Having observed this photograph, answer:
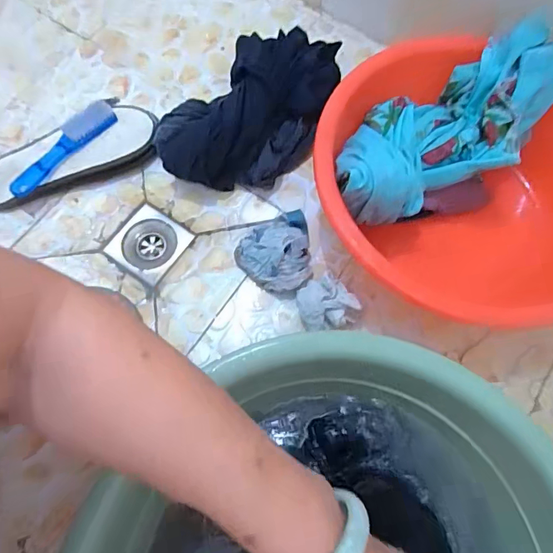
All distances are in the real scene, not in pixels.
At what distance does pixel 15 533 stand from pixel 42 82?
25.09 inches

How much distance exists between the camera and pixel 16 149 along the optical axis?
0.65m

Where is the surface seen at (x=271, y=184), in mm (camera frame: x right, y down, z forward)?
(-8, -137, 649)

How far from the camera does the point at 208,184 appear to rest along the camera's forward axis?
65.1 centimetres

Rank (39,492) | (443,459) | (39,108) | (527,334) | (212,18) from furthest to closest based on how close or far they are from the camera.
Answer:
(212,18) → (39,108) → (527,334) → (39,492) → (443,459)

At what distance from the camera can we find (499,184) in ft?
2.02

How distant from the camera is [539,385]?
55.5 centimetres

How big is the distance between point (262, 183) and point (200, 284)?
17.5cm

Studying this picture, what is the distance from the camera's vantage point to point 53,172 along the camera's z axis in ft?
2.04

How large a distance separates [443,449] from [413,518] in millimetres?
93

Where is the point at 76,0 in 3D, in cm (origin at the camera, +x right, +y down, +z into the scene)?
(-34.3, -47.3, 74.4)

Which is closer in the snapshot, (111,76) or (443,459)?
(443,459)

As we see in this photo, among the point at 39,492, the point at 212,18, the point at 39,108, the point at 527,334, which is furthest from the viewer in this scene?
the point at 212,18

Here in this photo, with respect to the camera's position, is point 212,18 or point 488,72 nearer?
point 488,72

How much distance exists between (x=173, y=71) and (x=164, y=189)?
0.21 m

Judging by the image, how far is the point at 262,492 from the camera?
22.9cm

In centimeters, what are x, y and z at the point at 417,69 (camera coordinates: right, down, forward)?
(18.6, -27.3, 56.5)

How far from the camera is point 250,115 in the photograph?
61.9 centimetres

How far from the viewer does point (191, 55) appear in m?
0.73

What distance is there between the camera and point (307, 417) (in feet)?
1.57

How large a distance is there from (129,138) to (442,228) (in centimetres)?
47.1

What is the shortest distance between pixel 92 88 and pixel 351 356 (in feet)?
1.97
